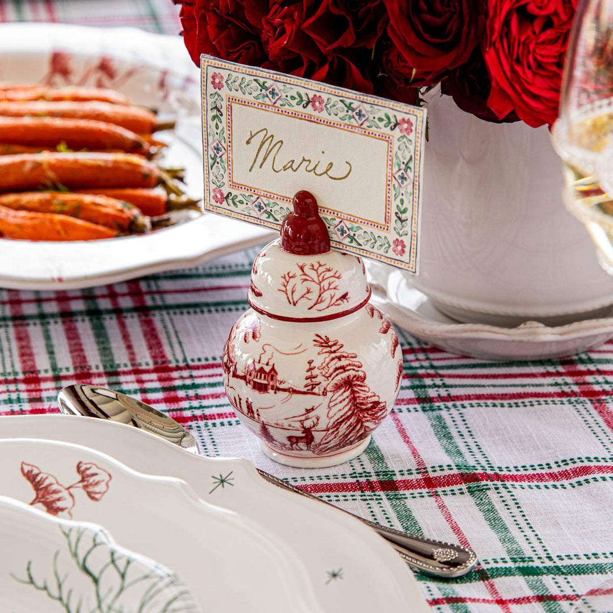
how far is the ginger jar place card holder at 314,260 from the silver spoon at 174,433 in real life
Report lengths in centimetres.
The distance is about 8.6 cm.
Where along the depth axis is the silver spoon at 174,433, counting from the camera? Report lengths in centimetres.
Roughly 43.8 cm from the viewpoint.
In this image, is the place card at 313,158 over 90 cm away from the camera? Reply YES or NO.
NO
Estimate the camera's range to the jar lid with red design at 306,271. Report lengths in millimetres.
Its depth is about 399 mm.
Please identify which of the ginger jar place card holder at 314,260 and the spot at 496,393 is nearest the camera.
That would be the ginger jar place card holder at 314,260.
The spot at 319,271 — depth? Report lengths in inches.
The depth is 15.8 in.
